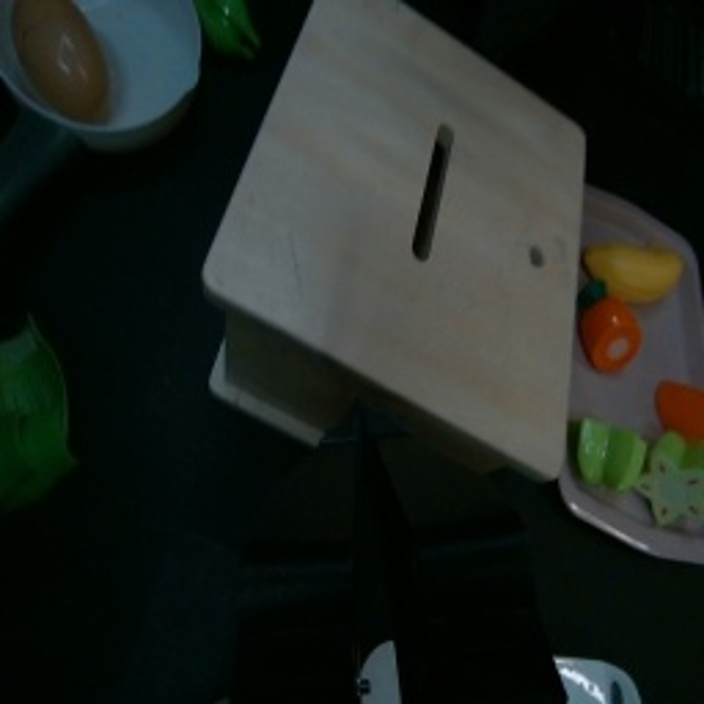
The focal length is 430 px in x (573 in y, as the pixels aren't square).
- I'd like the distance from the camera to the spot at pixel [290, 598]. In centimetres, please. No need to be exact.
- ~7 centimetres
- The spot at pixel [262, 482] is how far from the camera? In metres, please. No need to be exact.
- ~0.23 metres
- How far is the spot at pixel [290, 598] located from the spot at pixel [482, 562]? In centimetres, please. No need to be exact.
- ~3 centimetres
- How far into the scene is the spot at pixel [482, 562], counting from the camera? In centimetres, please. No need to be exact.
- ~7 centimetres
